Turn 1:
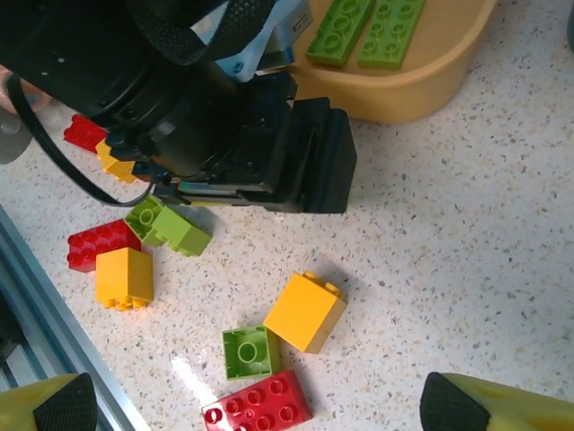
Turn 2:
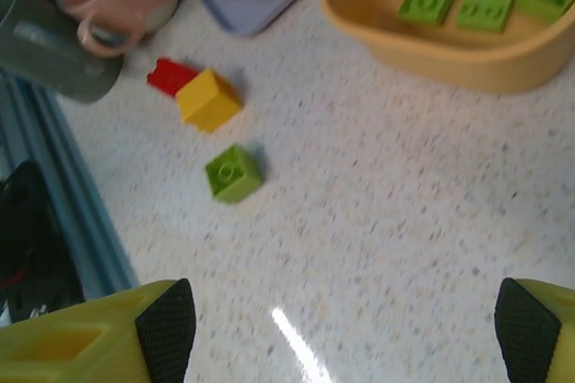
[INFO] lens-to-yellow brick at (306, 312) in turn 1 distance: 0.235 meters
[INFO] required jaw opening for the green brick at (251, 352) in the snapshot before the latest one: 0.036 meters
